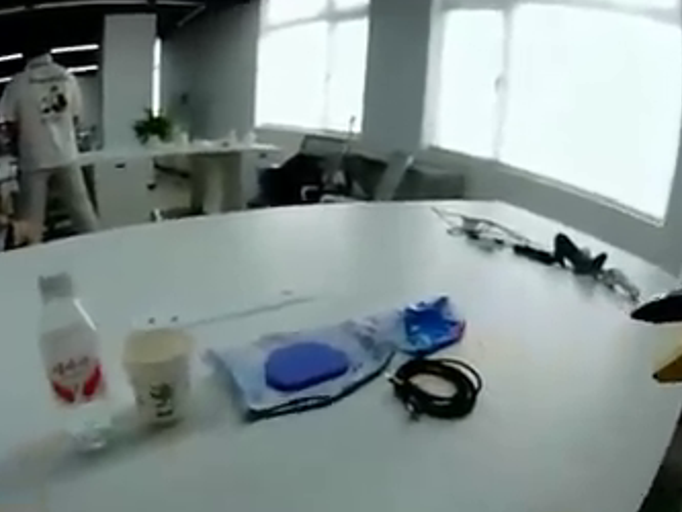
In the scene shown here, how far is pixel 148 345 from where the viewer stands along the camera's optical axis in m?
0.389

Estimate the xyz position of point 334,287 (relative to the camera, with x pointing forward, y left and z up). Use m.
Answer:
(0.762, 0.011, -0.056)

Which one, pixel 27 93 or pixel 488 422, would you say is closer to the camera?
pixel 488 422

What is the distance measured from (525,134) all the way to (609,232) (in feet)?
2.553

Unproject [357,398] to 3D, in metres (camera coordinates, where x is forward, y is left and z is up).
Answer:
(0.468, -0.021, -0.157)

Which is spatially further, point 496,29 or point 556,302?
point 496,29

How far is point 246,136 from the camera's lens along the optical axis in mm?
3664

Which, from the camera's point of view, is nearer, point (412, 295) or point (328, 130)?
point (412, 295)

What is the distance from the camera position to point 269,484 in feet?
1.084

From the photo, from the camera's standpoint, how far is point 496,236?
4.164ft

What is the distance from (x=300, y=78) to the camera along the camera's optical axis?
3.991m

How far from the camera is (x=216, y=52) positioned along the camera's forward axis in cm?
502.1

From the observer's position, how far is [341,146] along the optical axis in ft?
9.804

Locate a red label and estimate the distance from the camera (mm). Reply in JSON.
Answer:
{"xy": [70, 365], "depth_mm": 295}

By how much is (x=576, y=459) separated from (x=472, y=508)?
16.6cm

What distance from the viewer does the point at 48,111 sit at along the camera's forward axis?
2040 millimetres

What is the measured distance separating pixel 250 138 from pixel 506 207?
7.950 ft

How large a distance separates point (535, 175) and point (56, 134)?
2.829 m
